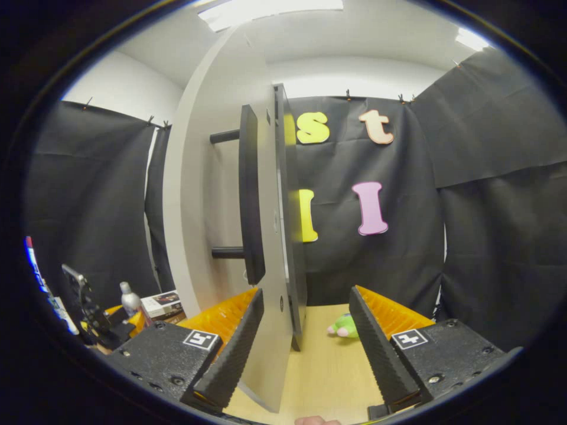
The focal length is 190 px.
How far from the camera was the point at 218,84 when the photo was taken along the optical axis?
128 mm

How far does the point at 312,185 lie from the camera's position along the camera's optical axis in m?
0.968

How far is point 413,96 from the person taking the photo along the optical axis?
78.3 cm

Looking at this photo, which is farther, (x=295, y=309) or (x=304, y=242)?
(x=304, y=242)

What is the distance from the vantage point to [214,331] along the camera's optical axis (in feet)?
0.249

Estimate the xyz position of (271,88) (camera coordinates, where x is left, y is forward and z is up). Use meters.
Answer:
(0.045, 0.418, 0.389)

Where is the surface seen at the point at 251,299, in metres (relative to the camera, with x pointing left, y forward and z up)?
(0.025, 0.122, -0.071)

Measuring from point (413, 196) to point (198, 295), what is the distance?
1005 mm

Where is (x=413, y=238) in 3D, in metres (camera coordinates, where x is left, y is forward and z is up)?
(-0.651, 0.782, -0.149)

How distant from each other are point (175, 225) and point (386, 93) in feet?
4.558

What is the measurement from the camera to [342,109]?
95.2 cm

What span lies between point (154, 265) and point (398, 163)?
1.668 metres

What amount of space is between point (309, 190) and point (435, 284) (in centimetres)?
93.4

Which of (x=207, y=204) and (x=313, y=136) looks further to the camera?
(x=313, y=136)

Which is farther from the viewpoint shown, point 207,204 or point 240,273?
point 240,273

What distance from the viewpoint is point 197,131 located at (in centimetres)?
10.9

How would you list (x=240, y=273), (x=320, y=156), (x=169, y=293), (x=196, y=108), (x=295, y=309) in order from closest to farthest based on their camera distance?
(x=196, y=108)
(x=240, y=273)
(x=295, y=309)
(x=169, y=293)
(x=320, y=156)

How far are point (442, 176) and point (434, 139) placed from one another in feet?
0.773

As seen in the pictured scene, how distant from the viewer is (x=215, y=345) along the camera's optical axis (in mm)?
59

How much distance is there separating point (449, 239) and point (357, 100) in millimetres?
1072

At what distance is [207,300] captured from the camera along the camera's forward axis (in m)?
0.105

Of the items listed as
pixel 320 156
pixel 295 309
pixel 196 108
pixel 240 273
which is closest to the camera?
pixel 196 108

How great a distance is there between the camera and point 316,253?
3.020 feet
